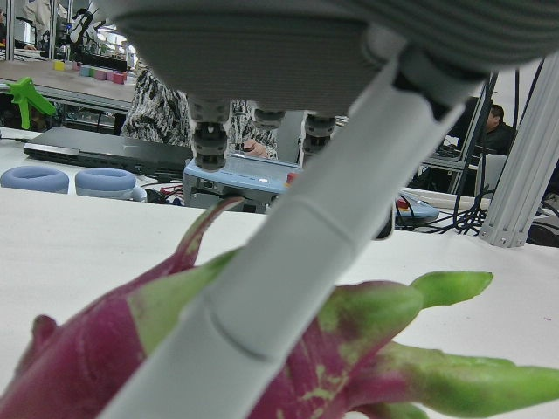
Identify whichever of the spot at pixel (415, 265) and the fruit @ (367, 350) lies farther from the camera. My answer is the spot at pixel (415, 265).
Tell me the distance from the viewpoint to the spot at pixel (452, 119). The spot at pixel (452, 119) sits about 0.075 metres away.
How far is the spot at pixel (101, 146) from the fruit @ (367, 350)? Somewhere around 0.922 metres.
Determine whether the spot at pixel (172, 70) is positioned at a distance of less than 0.04 metres from the camera. no
From this vantage point, how far off is the spot at pixel (448, 287)? Depth: 0.196 metres.
What's the distance to the spot at pixel (101, 318) from the camera position? Maybe 0.112 metres.
Does the spot at pixel (209, 140) sit beyond the 0.08 metres mark from the camera? yes
